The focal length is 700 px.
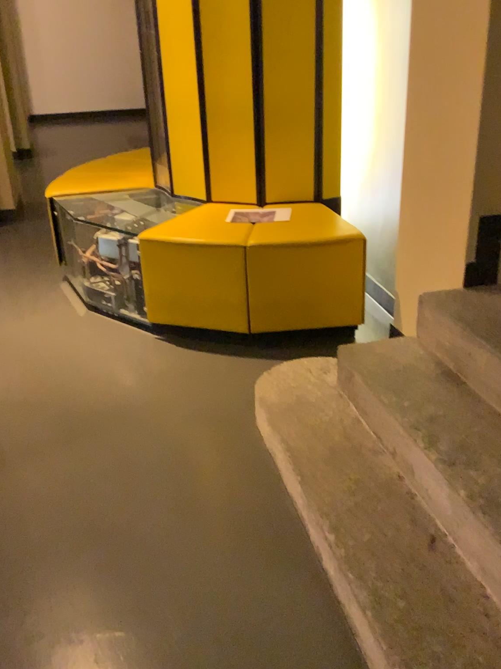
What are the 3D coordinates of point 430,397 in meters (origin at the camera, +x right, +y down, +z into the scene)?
(0.54, 0.19, 2.10)

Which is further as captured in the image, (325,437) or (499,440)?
(325,437)

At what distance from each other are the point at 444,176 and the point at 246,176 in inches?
47.0

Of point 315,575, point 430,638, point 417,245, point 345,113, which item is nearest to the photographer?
point 430,638

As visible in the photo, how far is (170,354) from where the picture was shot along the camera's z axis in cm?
313

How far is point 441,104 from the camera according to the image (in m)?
2.46

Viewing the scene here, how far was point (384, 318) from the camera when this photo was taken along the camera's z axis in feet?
11.2

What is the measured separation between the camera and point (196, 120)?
3.47 m

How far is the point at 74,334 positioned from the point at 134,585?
1700 millimetres

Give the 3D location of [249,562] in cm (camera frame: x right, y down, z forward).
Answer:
(0, 62, 193)

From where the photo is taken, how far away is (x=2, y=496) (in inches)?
88.3

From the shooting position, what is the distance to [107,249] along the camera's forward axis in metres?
3.48

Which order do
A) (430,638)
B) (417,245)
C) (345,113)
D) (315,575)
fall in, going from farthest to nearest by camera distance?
1. (345,113)
2. (417,245)
3. (315,575)
4. (430,638)

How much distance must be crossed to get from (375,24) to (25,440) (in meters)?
2.29

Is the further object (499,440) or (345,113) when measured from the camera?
(345,113)

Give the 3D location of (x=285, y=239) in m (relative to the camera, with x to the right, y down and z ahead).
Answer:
(0.15, -0.40, 2.96)

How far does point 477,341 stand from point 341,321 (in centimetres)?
107

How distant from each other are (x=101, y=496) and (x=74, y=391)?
0.72 m

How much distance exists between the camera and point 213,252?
9.87ft

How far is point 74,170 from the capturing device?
163 inches

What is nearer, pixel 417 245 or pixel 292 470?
pixel 292 470

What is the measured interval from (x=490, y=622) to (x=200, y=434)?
49.3 inches

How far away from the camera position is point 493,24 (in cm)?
212
